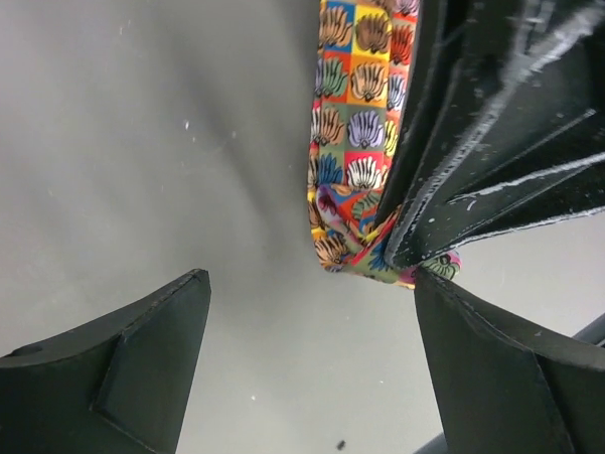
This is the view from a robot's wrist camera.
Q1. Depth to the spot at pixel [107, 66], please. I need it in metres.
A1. 0.165 metres

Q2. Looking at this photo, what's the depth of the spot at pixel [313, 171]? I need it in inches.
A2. 7.5 inches

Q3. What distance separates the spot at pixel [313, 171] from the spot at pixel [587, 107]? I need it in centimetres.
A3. 11.6 centimetres

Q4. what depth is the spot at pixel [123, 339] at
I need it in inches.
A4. 3.4 inches

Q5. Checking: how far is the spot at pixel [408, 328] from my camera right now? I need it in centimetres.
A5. 22.1 centimetres

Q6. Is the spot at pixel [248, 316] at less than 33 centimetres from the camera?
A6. yep

